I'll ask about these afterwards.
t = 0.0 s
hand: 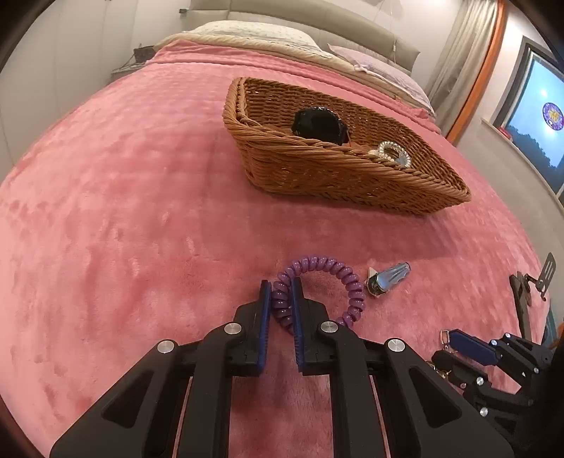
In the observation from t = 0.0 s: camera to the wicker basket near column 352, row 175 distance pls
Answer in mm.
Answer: The camera sees the wicker basket near column 352, row 175 at a depth of 155mm.
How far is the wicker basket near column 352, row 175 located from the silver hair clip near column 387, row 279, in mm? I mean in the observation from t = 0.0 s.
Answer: From the wicker basket near column 352, row 175 to the silver hair clip near column 387, row 279 it is 81mm.
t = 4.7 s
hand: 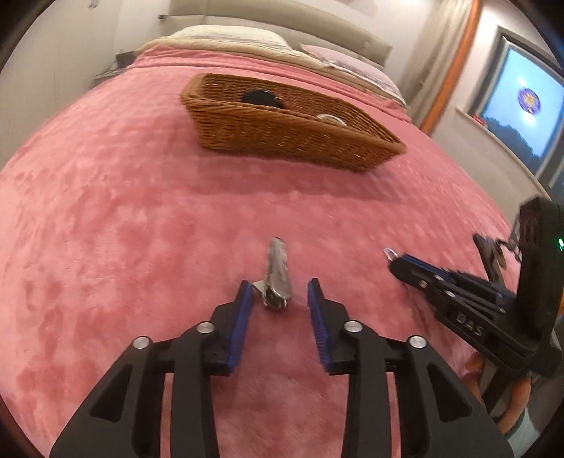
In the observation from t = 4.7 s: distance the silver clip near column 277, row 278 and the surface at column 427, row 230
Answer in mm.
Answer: Measured point to point, the silver clip near column 277, row 278 and the surface at column 427, row 230 are 222mm apart.
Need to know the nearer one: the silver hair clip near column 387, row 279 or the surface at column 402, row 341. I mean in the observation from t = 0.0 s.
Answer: In the comparison between the silver hair clip near column 387, row 279 and the surface at column 402, row 341, the closer to the camera is the surface at column 402, row 341.
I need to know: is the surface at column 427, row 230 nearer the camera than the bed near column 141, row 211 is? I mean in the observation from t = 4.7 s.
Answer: no
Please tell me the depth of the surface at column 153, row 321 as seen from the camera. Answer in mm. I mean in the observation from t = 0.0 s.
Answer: The z-distance from the camera to the surface at column 153, row 321 is 92mm.
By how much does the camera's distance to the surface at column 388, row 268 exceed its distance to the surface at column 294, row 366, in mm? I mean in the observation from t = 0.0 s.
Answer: The difference in camera distance, the surface at column 388, row 268 minus the surface at column 294, row 366, is 53mm.
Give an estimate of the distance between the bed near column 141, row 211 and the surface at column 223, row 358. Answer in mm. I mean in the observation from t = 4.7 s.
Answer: The segment joining the bed near column 141, row 211 and the surface at column 223, row 358 has a length of 127mm.
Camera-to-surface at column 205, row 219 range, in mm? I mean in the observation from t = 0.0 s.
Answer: The estimated depth of the surface at column 205, row 219 from the camera is 143mm.
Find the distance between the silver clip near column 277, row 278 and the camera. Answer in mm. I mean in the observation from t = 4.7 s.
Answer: The silver clip near column 277, row 278 has a depth from the camera of 126mm.
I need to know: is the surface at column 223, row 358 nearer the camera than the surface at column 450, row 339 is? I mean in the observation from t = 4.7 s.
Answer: yes
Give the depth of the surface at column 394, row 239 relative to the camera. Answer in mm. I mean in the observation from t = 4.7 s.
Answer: The depth at the surface at column 394, row 239 is 201mm.
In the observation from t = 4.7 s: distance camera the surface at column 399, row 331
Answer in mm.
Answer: The surface at column 399, row 331 has a depth from the camera of 133mm.
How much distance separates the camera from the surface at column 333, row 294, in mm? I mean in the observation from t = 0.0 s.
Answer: The depth of the surface at column 333, row 294 is 133mm.
